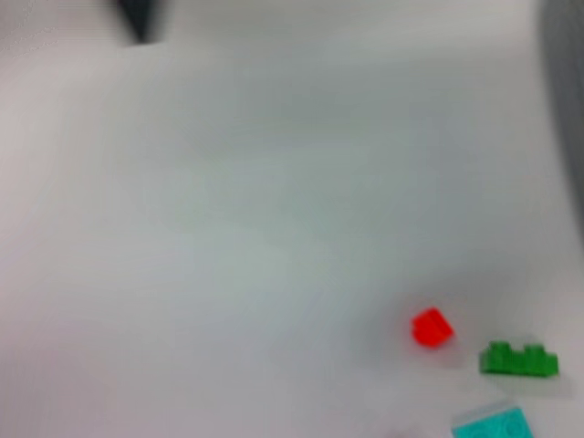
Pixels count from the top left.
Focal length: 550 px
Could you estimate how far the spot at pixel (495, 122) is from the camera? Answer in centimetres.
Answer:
32.3cm
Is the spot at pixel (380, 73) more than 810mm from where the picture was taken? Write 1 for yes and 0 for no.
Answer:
0
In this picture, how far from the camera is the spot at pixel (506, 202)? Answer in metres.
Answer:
0.304m
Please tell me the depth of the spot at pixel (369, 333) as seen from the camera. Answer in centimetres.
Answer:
27.9cm
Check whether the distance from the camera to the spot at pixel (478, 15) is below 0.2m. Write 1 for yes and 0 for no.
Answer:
0
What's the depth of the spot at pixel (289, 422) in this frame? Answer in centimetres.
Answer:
26.4cm
